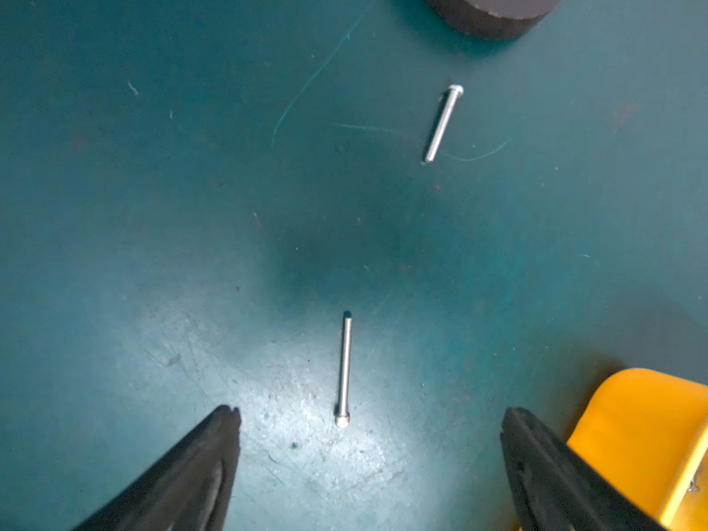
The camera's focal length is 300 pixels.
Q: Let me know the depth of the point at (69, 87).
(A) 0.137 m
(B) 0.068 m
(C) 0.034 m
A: A
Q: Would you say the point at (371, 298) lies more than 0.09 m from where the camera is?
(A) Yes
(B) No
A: A
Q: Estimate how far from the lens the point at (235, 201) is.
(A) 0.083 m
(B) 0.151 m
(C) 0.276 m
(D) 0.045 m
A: B
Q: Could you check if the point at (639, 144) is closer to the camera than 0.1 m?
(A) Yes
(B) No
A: B
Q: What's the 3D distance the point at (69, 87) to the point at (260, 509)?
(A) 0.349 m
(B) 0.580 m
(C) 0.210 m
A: C
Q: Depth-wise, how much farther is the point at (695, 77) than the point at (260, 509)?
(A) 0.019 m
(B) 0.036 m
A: B
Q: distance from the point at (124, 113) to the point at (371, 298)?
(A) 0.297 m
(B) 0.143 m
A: B
